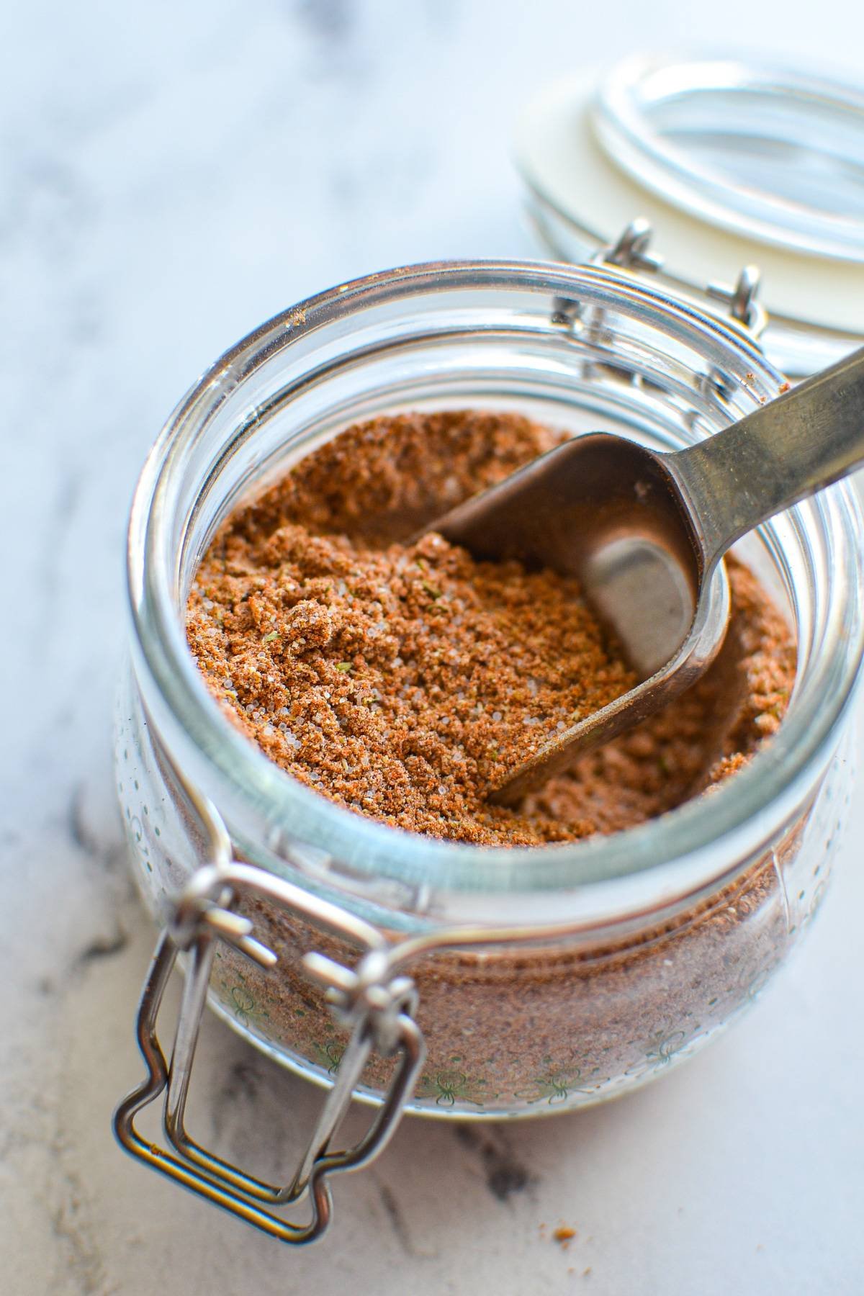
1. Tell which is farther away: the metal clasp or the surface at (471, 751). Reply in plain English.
That's the surface at (471, 751).
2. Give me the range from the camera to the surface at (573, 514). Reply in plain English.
I'd estimate 26 centimeters.
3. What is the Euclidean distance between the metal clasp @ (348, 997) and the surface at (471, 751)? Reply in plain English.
Somewhere around 5 centimeters.
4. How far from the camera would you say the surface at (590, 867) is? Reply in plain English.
Close to 19 centimeters.
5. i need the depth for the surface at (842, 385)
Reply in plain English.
I'd estimate 22 centimeters.
